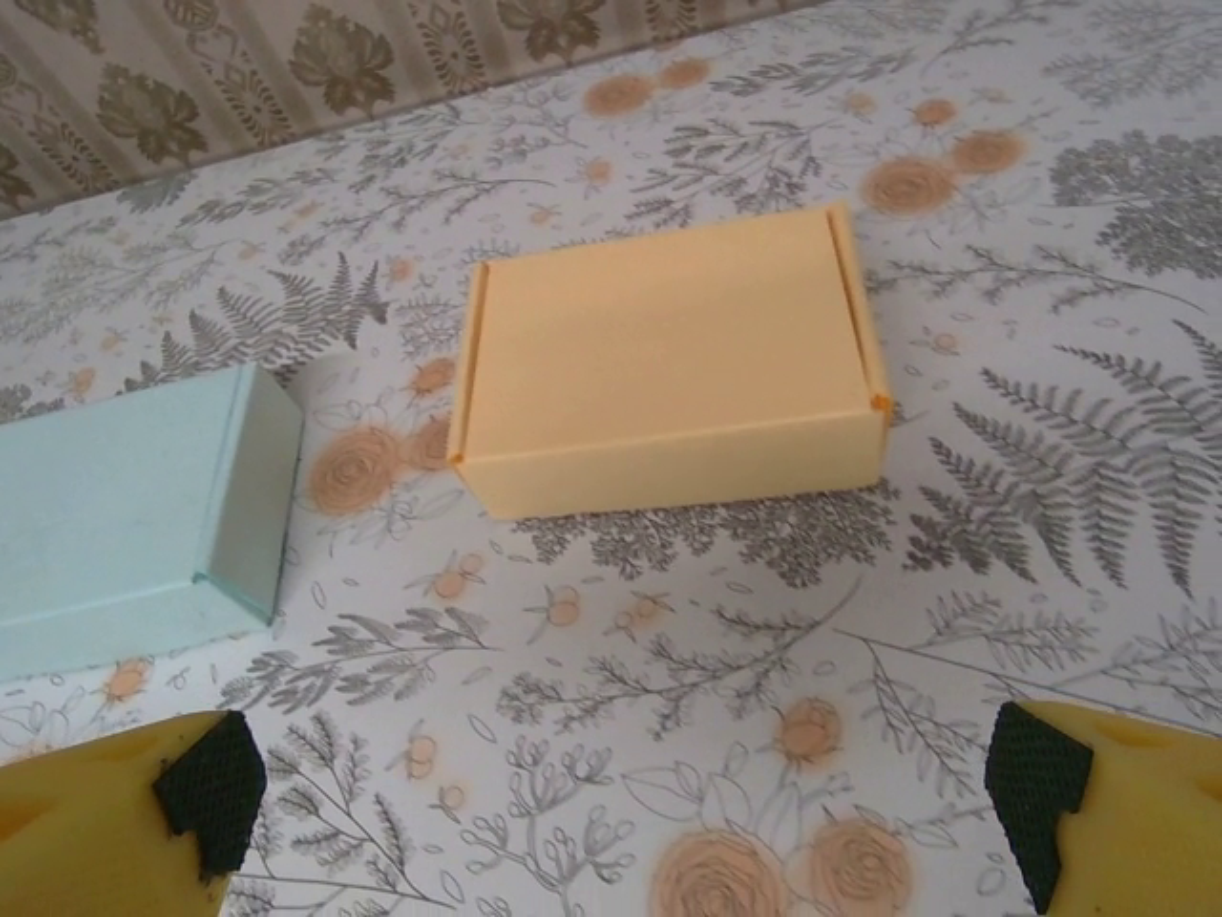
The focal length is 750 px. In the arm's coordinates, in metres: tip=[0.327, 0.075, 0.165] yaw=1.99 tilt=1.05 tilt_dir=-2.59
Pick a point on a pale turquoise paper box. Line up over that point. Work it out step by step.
Pale turquoise paper box: pixel (146, 497)
Spot straight below the gripper: (740, 864)
Error right in the picture ≈ -0.210 m
Error up in the picture ≈ 0.128 m
Picture right, in the arm's axes = (cos(yaw), sin(yaw)) = (cos(1.99), sin(1.99)) = (-0.407, 0.913)
Picture up, in the arm's axes = (-sin(yaw), cos(yaw)) = (-0.913, -0.407)
Move = error right × picture right + error up × picture up = -0.210 × (-0.407, 0.913) + 0.128 × (-0.913, -0.407) = (-0.031, -0.244) m
New position = tip + move = (0.327, 0.075) + (-0.031, -0.244) = (0.296, -0.169) m
Distance to move = √((-0.031)² + (-0.244)²) = 0.246 m
Already lined up (within 0.02 m)? 0.246 ≥ 0.02, so no
